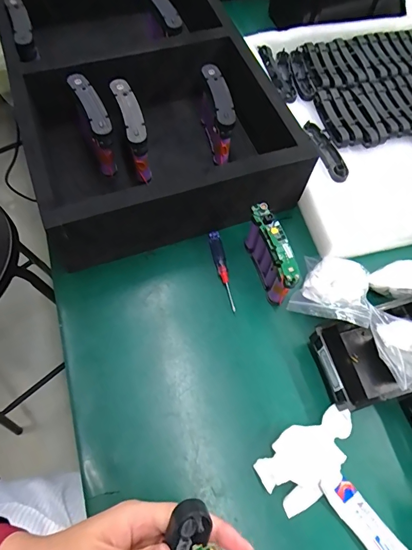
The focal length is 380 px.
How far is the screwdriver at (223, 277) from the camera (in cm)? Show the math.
Opposite edges: (212, 231), (232, 312)
True size parallel to the image plane ≈ 11.8 cm
Size in pixels = √((232 − 212)² + (312 − 231)²) = 83 px
Distance = focal length × true size / size in pixels = 380 × 11.8 / 83 = 54.0 cm
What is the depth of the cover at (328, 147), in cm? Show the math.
Opposite edges: (309, 121), (344, 181)
True size parallel to the image plane ≈ 11.2 cm
Size in pixels = √((344 − 309)² + (181 − 121)²) = 69 px
Distance = focal length × true size / size in pixels = 380 × 11.2 / 69 = 61.7 cm
